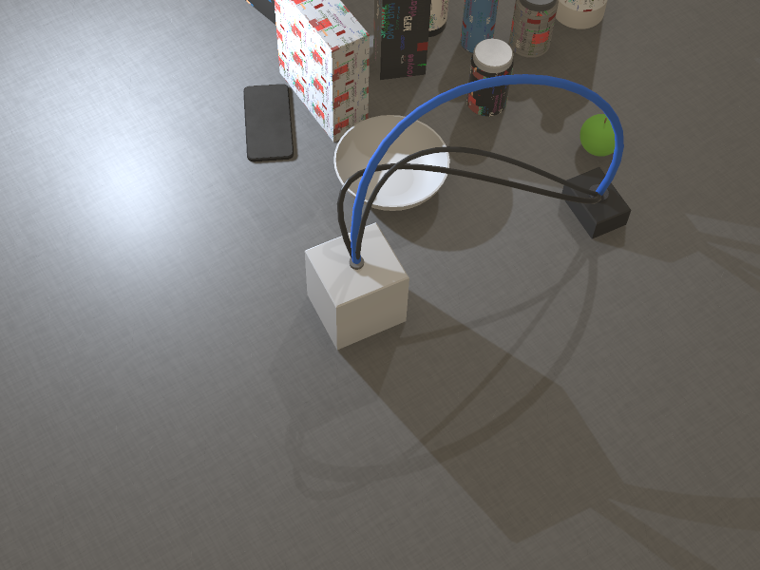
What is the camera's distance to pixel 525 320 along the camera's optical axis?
1661 mm

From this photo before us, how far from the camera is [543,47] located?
1905 millimetres

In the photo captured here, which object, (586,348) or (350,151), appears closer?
(586,348)

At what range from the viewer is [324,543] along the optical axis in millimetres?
1483

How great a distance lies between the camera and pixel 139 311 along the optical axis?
1657mm

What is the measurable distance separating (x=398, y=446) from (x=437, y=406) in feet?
0.26

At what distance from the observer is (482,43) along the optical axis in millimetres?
1782

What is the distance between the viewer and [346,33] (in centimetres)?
166.9

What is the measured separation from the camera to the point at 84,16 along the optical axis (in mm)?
1952

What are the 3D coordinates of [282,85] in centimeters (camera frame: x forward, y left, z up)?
(187.1, 15.5, 31.8)

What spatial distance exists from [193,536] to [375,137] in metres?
0.67

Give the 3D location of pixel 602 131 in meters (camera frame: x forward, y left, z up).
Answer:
(1.772, -0.335, 0.231)

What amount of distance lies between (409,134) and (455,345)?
0.36 metres

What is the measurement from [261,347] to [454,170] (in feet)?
1.18

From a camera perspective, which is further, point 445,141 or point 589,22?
point 589,22

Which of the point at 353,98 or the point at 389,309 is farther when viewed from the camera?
the point at 353,98

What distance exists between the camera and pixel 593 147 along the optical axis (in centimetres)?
178.4
